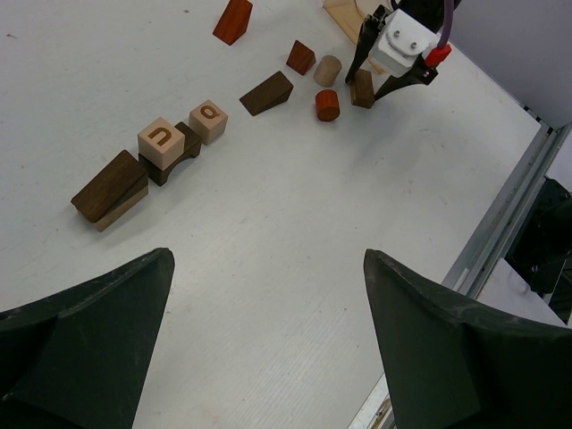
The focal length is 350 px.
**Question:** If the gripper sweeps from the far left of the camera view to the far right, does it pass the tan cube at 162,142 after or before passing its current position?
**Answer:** Before.

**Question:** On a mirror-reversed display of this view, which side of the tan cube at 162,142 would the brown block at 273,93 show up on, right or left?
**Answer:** Left.

